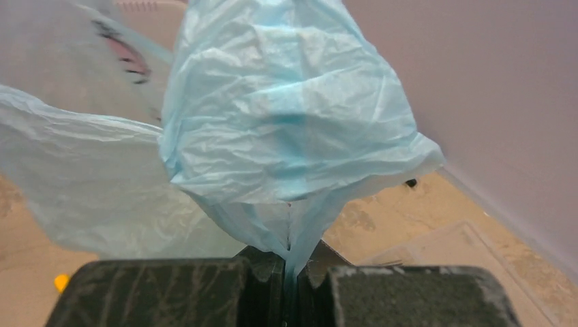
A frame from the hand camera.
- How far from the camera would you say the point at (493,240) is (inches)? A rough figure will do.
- 19 inches
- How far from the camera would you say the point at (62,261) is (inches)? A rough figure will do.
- 16 inches
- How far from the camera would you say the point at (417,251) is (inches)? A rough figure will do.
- 18 inches
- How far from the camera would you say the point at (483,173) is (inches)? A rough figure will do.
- 20 inches
